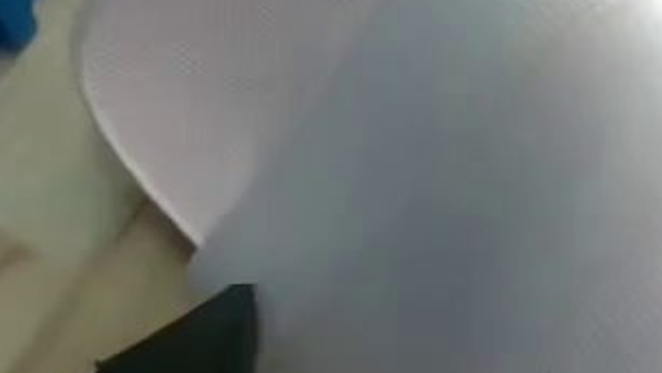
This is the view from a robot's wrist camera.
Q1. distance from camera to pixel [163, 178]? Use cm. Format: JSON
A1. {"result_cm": 14.6}

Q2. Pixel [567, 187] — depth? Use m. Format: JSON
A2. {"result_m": 0.076}

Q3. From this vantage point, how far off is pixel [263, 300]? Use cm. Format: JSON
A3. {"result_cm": 10.8}

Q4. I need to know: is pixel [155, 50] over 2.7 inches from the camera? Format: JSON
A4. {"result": true}

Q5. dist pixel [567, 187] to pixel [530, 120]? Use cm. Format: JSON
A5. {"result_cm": 0.9}

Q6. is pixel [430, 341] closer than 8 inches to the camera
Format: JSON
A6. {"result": true}

